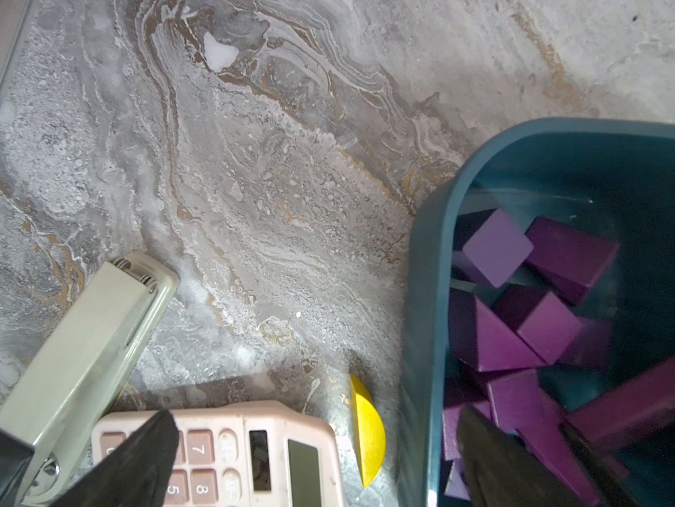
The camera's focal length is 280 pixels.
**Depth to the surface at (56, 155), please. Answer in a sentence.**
In camera coordinates, the surface at (56, 155) has a depth of 152 mm.

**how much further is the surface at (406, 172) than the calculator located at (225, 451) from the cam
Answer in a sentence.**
The offset in depth of the surface at (406, 172) relative to the calculator located at (225, 451) is 34 mm.

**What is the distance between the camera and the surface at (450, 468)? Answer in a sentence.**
In this image, the depth of the surface at (450, 468) is roughly 177 mm.

